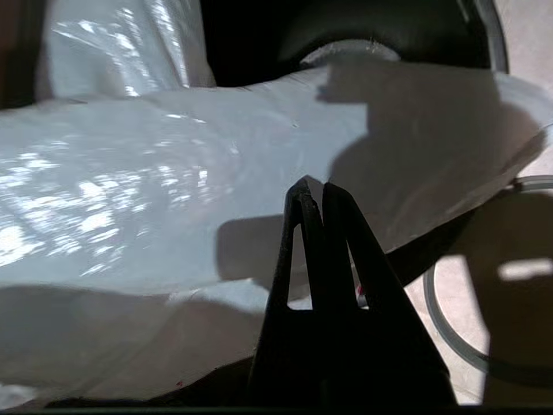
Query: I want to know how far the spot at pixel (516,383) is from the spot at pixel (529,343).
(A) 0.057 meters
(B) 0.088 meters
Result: A
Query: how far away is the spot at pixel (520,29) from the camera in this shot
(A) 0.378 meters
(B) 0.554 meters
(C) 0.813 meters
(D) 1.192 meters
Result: A
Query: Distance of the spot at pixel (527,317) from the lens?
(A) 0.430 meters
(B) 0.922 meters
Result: A
